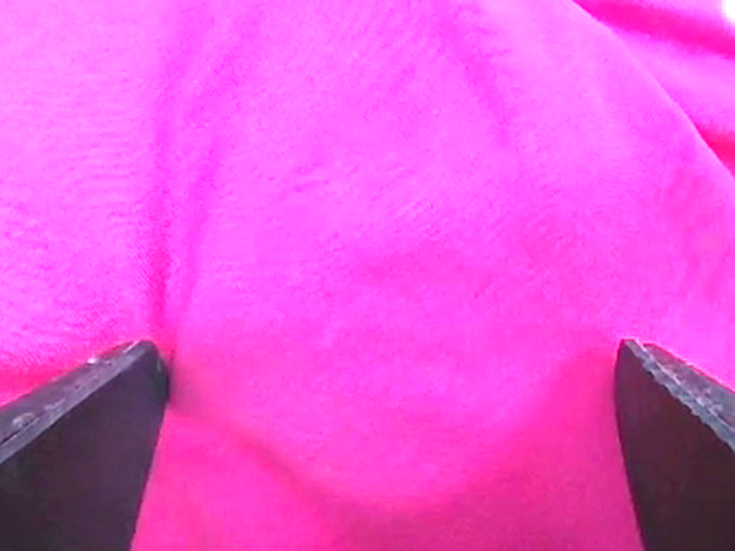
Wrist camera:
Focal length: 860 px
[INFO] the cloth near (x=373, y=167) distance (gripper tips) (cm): 3
